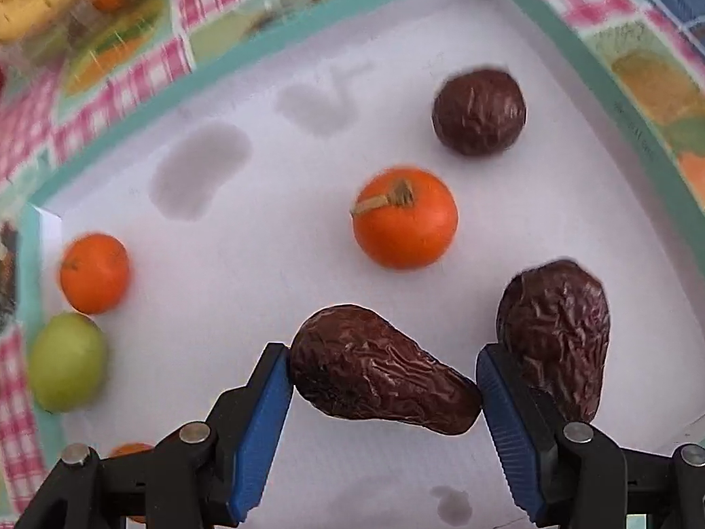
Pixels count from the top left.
**Is the breadth of the dark wrinkled pear-shaped fruit @ (354, 366) smaller than 4 cm? Answer yes or no.**
Yes.

**Guess how far the partly hidden green fruit @ (68, 356) is from the lens. (in centimetres)**
Approx. 13.9 cm.

**How far is the dark wrinkled pear-shaped fruit @ (354, 366) from the partly hidden green fruit @ (68, 356) in centimetres?**
Approx. 13.5 cm.

